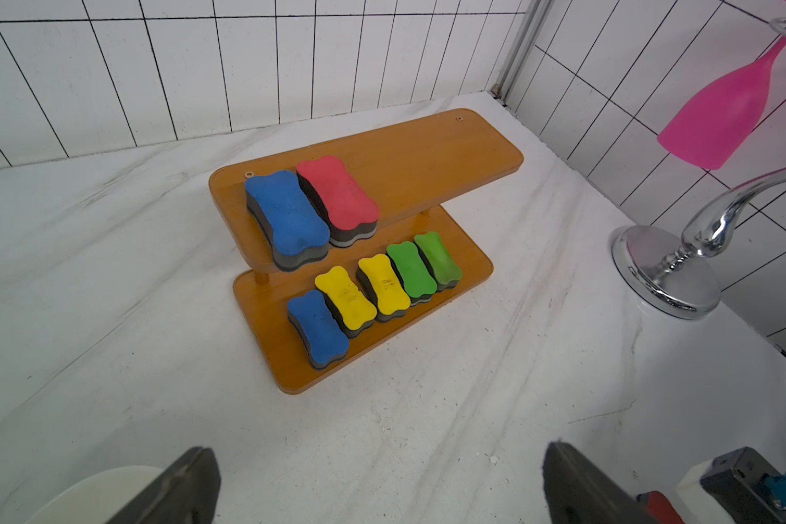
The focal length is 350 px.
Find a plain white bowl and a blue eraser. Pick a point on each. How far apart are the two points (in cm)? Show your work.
Plain white bowl: pixel (86, 514), depth: about 21.6 cm
Blue eraser: pixel (319, 326), depth: about 33.3 cm
Offset in the image plane: about 15.5 cm
Depth offset = 33.3 - 21.6 = 11.7 cm
Total distance = sqrt(offset in the image plane^2 + depth offset^2) = sqrt(15.5^2 + 11.7^2) = 19.4 cm
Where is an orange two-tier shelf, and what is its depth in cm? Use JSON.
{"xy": [437, 163], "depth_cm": 32.3}
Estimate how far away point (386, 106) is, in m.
0.68
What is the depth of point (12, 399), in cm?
28.0
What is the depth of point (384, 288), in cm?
37.1
